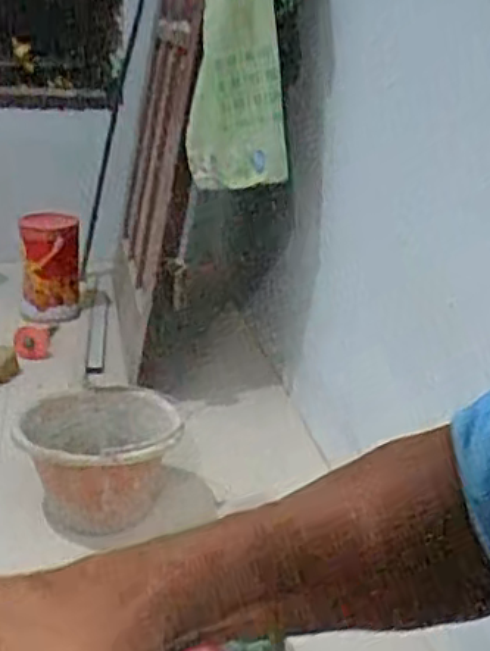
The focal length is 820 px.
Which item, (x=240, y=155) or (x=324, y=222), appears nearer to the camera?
(x=240, y=155)

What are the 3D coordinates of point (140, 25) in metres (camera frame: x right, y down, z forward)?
(-0.258, -0.742, 2.027)

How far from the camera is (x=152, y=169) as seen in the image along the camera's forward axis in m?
1.774

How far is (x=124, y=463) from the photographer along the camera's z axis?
1202 millimetres

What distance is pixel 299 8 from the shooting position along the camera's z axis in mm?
1371

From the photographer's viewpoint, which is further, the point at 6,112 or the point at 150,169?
the point at 6,112

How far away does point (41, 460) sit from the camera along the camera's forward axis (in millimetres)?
1147

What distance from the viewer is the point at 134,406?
53.58 inches

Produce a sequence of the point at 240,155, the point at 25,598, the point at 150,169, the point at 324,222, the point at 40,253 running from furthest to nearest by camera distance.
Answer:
the point at 40,253 → the point at 150,169 → the point at 324,222 → the point at 240,155 → the point at 25,598

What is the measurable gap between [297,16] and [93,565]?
47.64 inches

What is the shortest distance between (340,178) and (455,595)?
115.9cm

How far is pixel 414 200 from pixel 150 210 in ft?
1.819

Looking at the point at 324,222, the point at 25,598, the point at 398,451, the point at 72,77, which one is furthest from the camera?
the point at 72,77

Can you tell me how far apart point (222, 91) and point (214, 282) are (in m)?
0.382

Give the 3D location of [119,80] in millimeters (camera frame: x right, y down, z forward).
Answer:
(-329, -647, 2157)

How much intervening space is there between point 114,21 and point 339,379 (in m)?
1.258

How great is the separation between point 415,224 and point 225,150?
458 millimetres

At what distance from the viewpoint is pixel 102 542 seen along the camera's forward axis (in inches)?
50.66

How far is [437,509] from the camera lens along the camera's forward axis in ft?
1.447

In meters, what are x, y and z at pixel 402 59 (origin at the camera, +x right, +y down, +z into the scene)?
(0.274, -0.464, 1.445)

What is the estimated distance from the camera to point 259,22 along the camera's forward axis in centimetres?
135.5

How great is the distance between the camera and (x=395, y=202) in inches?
63.54

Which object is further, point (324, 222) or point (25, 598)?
point (324, 222)
